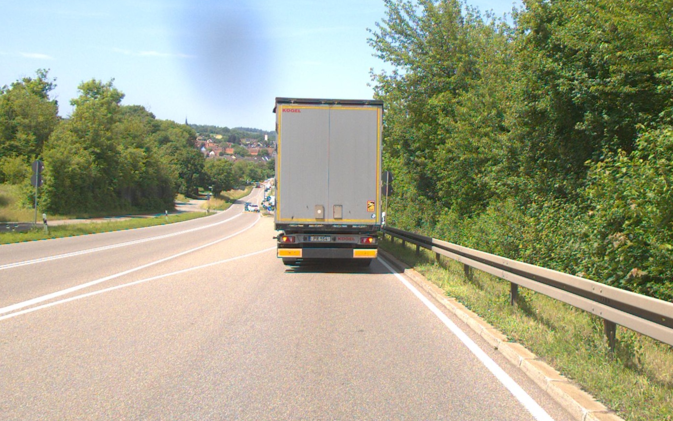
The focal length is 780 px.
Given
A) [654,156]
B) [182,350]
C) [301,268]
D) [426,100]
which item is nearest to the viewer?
[182,350]

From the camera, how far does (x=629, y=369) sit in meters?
6.89

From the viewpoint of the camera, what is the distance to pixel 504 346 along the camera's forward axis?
27.9 feet

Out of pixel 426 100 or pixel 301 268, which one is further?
pixel 426 100

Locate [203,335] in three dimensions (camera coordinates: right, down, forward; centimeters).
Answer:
(-158, 141, 941)

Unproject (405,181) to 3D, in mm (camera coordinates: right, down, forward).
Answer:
(4034, -1630, 46166)

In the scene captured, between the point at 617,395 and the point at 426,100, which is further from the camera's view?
the point at 426,100

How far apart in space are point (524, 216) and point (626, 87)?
27.3 ft

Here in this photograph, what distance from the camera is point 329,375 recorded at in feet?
23.8

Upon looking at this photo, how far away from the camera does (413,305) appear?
1271 centimetres

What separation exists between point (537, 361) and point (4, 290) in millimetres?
10074

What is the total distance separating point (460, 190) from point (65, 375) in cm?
2543

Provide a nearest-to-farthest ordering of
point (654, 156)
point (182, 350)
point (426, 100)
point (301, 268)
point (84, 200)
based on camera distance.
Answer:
point (182, 350)
point (654, 156)
point (301, 268)
point (426, 100)
point (84, 200)

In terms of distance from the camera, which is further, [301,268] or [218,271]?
[301,268]

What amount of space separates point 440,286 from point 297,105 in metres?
5.99

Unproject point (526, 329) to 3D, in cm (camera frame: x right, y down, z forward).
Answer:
(226, 135, 924)

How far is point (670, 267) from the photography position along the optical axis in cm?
1040

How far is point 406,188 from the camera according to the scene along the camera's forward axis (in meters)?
48.0

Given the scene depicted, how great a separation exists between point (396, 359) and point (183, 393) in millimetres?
2436

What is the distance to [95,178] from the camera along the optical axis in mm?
76820

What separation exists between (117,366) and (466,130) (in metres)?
20.2

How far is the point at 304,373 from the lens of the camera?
7.38 meters

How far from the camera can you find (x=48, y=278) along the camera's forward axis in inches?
643
